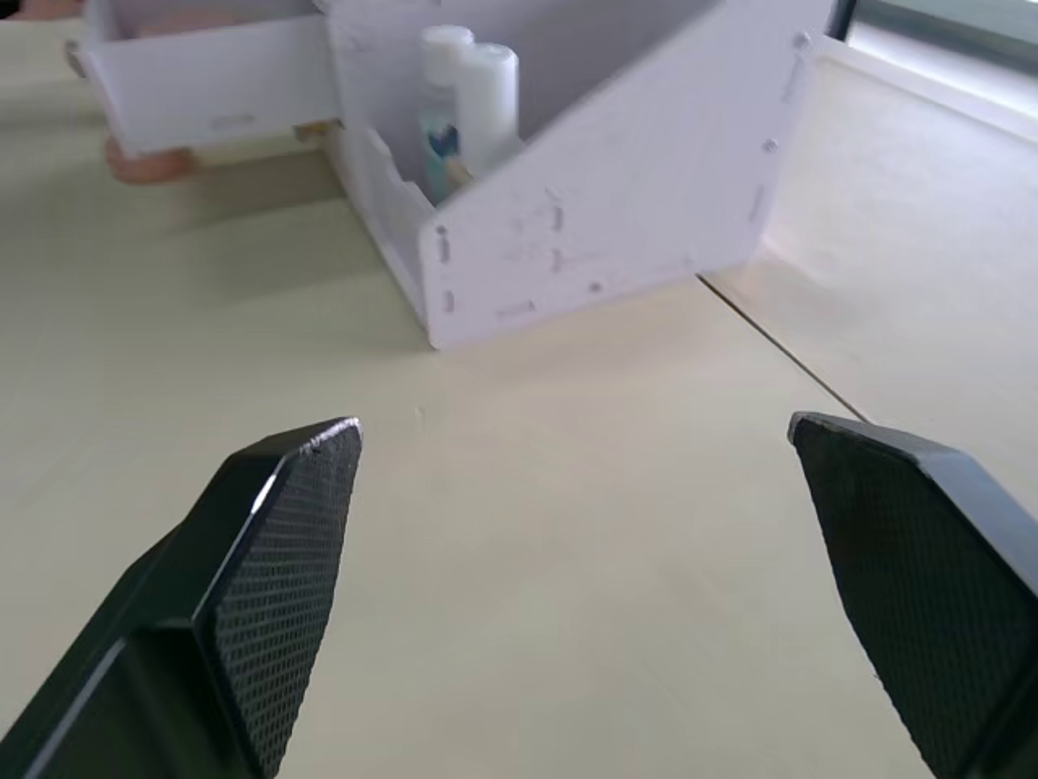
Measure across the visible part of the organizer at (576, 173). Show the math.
Physical size ≈ 23.3 cm
Edge pixels: (339, 173), (777, 173)
Apparent size = 777 - 339 = 438 px
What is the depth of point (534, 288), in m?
0.29
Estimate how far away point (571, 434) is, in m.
0.26
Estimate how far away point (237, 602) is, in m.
0.06
